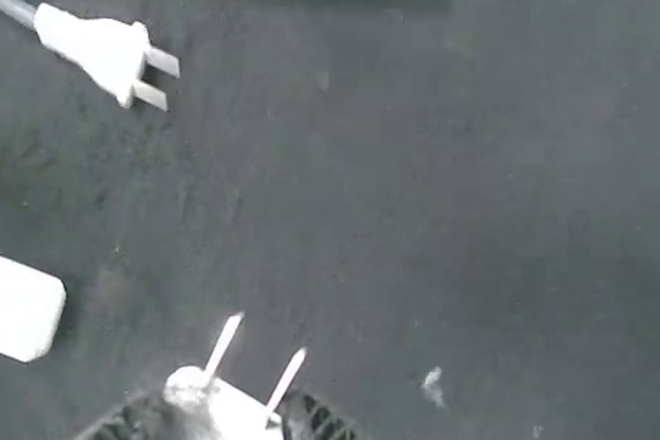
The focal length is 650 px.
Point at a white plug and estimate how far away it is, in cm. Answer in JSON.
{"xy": [113, 51], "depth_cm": 23.9}
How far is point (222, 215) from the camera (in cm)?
26.1
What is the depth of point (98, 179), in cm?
25.8
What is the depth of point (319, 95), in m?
0.26
